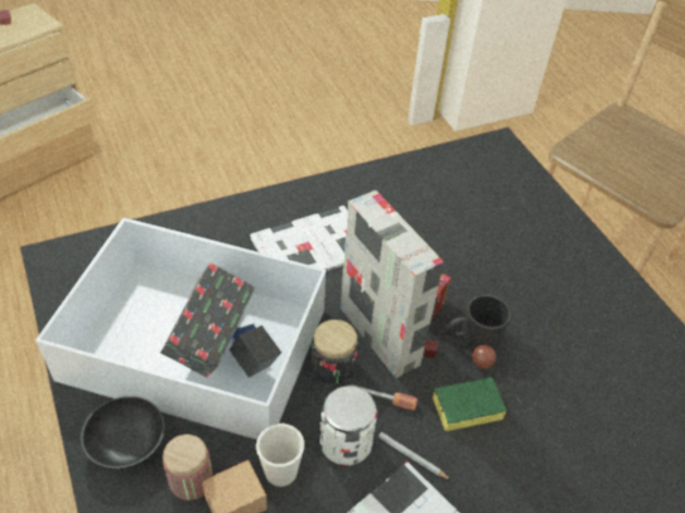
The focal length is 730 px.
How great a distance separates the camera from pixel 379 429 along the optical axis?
1.249 m

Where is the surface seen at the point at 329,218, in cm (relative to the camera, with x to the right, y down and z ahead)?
(-2.7, -8.1, 157.8)

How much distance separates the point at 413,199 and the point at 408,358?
0.471 metres

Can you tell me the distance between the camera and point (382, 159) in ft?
5.692

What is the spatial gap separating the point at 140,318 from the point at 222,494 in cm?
42.3

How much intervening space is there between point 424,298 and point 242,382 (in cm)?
36.8

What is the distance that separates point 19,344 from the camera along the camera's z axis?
221.0 cm

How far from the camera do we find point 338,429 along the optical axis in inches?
44.14

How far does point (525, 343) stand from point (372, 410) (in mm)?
399

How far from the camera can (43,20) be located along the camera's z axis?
2.444m

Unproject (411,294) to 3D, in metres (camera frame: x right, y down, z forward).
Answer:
(0.109, 0.059, 1.143)

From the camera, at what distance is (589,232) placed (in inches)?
63.10

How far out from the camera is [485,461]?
1216mm

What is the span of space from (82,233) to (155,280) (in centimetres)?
20.9

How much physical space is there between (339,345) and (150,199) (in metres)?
1.609

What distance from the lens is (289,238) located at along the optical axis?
153.2cm

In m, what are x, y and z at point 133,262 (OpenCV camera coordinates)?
(-0.418, 0.013, 1.469)

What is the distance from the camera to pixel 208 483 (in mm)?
1113
